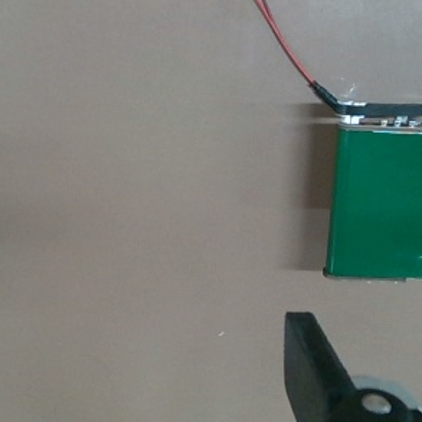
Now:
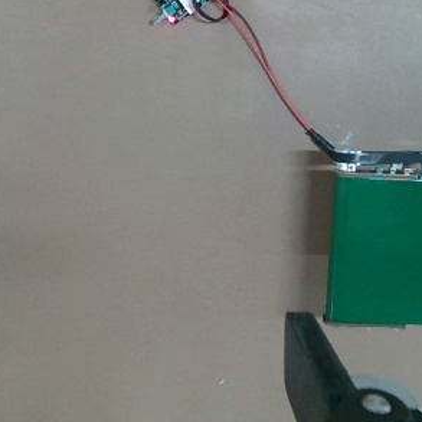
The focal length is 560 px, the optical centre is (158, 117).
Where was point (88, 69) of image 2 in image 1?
[84, 19]
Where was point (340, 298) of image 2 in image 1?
[341, 252]
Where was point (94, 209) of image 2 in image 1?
[92, 163]
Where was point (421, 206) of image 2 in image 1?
out of view
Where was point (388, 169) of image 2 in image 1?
[392, 121]
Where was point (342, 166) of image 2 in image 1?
[345, 118]
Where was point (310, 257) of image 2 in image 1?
[311, 211]
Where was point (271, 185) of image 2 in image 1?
[272, 138]
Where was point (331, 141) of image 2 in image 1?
[335, 94]
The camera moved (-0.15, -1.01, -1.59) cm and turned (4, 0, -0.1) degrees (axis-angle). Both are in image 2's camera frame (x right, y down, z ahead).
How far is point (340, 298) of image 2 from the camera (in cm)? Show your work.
Match in image 1: (341, 252)
Lens distortion: small
Without the rotation = (341, 252) rotated by (-4, 0, 0.1) degrees = (344, 294)
Disparity in x = 344 − 340 = 4 px, too small to triangulate
Estimated depth ≈ 56.2 cm
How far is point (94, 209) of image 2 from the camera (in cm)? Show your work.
Match in image 1: (92, 163)
Lens distortion: small
Without the rotation = (92, 163) rotated by (-4, 0, 0.1) degrees = (91, 203)
Disparity in y = 203 − 209 = -6 px, too small to triangulate
Estimated depth ≈ 61.7 cm
